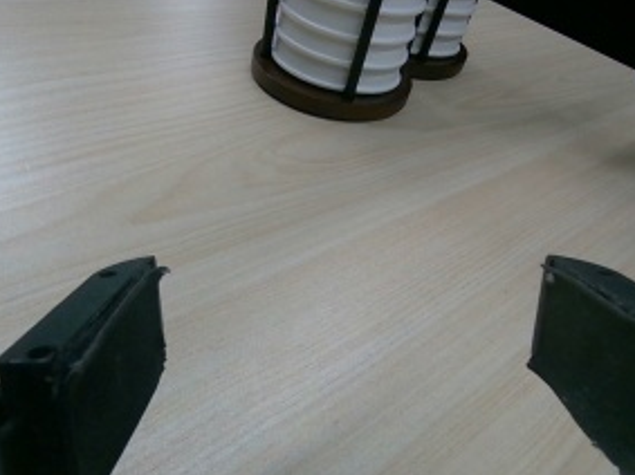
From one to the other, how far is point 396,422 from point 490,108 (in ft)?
0.877

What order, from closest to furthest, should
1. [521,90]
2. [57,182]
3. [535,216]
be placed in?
[57,182] < [535,216] < [521,90]

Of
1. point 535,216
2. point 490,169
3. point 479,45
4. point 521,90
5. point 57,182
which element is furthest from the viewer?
point 479,45

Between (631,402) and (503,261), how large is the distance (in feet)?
0.525

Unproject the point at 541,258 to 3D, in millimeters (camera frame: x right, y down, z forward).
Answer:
(109, 10, 236)

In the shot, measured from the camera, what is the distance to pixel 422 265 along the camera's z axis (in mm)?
215

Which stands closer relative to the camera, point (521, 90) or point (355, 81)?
point (355, 81)

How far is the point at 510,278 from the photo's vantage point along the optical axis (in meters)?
0.220

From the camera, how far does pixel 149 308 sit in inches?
3.43

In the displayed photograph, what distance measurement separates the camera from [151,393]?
0.295 feet

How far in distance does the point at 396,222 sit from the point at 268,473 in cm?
13.3

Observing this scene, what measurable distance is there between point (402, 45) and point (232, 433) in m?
0.237

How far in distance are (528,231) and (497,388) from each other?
0.343ft

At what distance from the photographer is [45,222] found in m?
0.186

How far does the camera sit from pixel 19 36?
0.288 m

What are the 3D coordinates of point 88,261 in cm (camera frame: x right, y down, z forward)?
(-8.4, 0.9, 17.7)

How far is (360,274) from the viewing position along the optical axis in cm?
20.2

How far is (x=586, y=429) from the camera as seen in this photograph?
84mm

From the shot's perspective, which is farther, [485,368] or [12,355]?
[485,368]

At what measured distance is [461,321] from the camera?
0.195 meters

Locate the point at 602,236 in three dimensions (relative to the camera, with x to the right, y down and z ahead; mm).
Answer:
(153, -1, 262)

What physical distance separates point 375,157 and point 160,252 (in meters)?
0.134

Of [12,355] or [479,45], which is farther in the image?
[479,45]
